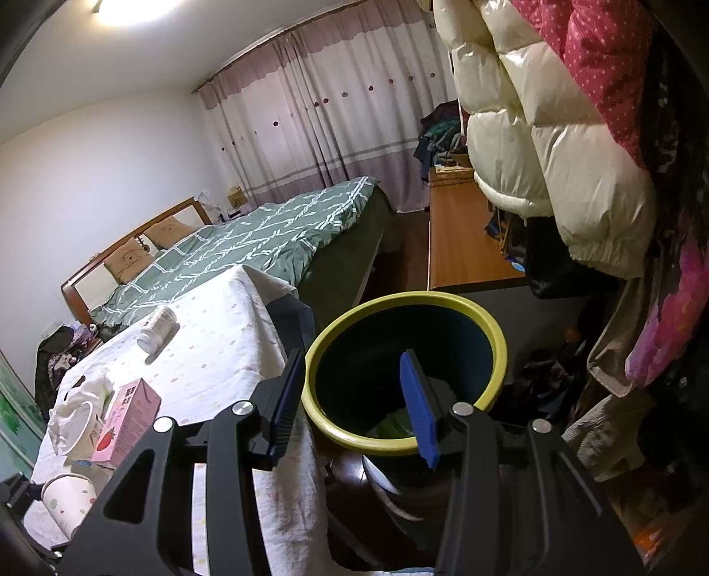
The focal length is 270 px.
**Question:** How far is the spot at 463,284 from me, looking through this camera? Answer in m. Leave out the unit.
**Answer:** 0.563

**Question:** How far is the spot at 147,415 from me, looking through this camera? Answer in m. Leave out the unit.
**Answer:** 0.215

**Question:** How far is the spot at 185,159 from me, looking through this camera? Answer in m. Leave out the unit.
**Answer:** 2.580

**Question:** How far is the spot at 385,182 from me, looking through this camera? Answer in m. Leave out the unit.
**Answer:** 2.707

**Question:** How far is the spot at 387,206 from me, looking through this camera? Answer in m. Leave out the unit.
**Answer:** 2.115

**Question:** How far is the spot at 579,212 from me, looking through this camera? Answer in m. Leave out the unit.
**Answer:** 0.155

